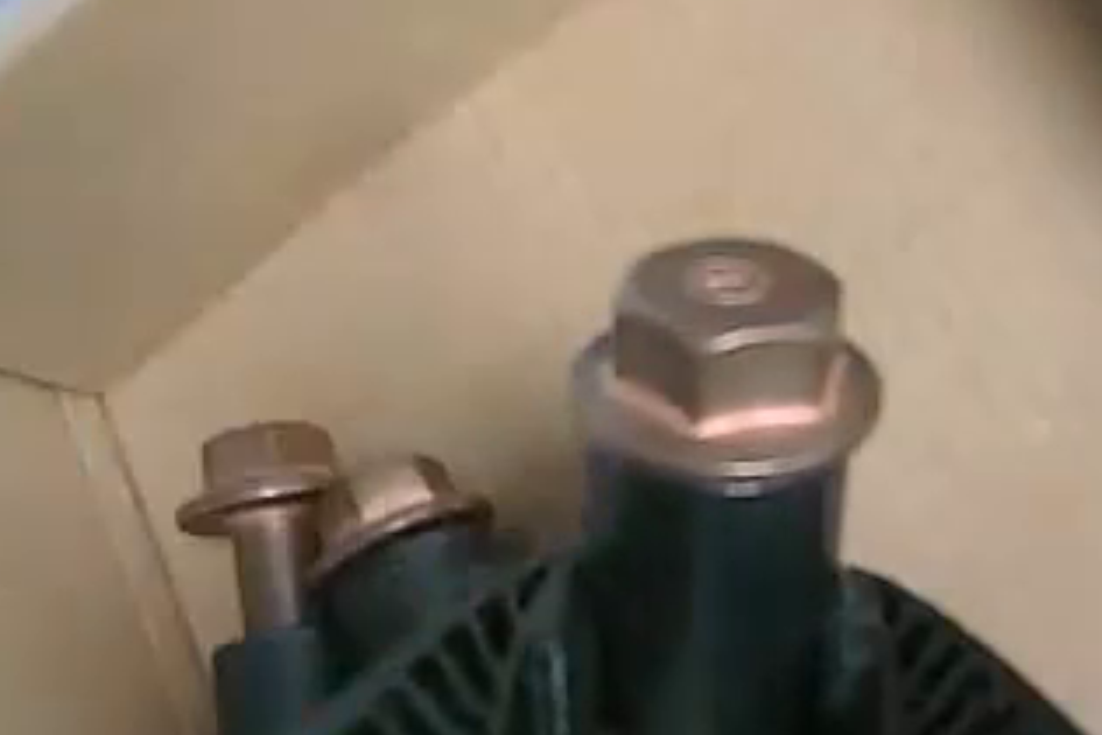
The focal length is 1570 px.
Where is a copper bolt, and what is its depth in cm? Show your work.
Position in the image: (271, 467)
Edge pixels: (186, 504), (315, 536)
Apparent size = √((315 - 186)² + (536 - 504)²) = 133 px
True size ≈ 1.4 cm
Depth = focal length × true size / apparent size = 1570 × 1.4 / 133 = 16.5 cm
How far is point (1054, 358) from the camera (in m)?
0.166
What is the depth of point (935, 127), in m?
0.178
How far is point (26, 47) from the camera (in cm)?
16.4
